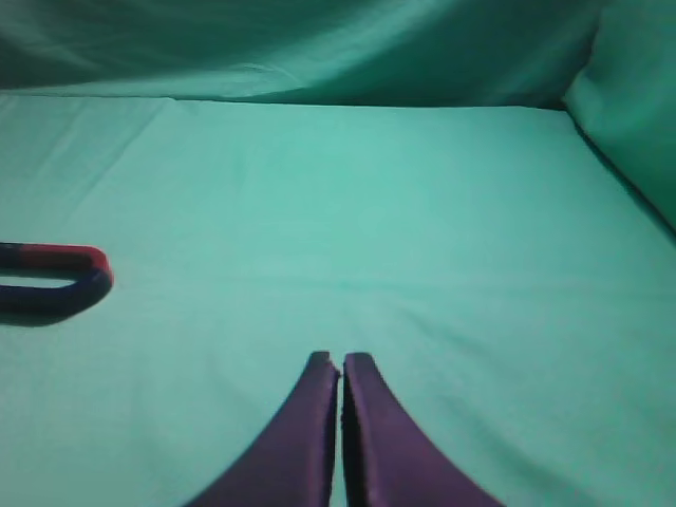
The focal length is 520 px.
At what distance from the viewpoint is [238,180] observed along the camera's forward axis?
1.762 feet

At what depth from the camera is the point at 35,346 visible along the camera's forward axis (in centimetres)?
35.7

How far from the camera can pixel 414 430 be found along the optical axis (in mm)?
79

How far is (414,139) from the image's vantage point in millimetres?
618

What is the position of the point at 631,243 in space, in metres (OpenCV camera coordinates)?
(0.263, 0.008, 0.474)

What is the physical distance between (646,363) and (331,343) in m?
0.221

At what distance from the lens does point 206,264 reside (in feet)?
1.418

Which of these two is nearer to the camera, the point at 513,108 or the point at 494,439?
the point at 494,439

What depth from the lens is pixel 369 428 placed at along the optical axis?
8.1cm

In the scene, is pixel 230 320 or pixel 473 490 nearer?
pixel 473 490

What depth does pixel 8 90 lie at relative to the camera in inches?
26.64

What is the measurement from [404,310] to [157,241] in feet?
0.728

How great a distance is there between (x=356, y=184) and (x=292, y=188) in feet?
0.220

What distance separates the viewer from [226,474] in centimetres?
7.2

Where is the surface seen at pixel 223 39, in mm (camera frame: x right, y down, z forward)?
(-144, -240, 642)

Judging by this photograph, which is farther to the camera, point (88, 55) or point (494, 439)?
point (88, 55)

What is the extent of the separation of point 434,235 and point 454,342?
0.418 ft

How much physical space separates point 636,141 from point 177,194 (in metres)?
0.479

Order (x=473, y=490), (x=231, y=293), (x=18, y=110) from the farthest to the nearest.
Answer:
(x=18, y=110) → (x=231, y=293) → (x=473, y=490)

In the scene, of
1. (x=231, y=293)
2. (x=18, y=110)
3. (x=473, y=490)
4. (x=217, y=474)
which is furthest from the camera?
(x=18, y=110)

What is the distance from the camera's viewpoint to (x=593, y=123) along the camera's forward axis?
642 mm

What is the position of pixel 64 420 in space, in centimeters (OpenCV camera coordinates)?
(-16.6, 11.3, 31.5)

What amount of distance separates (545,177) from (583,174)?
0.145ft
